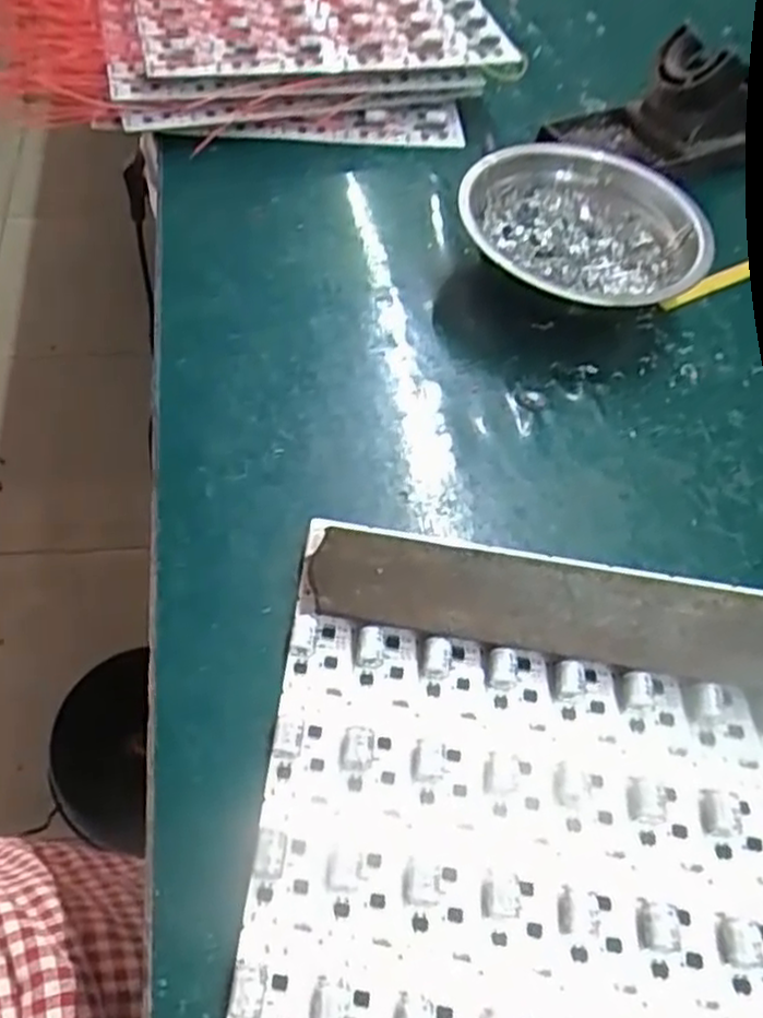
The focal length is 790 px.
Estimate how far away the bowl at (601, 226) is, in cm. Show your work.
Opposite edges: (459, 183), (710, 268)
Real size ≈ 14.0 cm
Size in pixels = sqrt((710 - 459)^2 + (268 - 183)^2) = 265 px
Depth = focal length * real size / size in pixels = 790 * 14.0 / 265 = 41.7 cm
